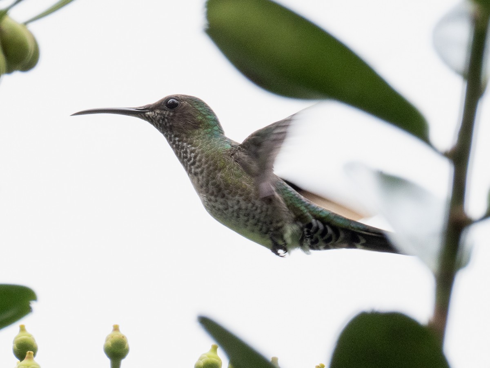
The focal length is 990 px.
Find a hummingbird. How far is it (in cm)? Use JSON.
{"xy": [249, 180], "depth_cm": 29.9}
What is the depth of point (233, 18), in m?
0.171
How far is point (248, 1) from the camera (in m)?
0.169
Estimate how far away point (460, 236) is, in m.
0.157
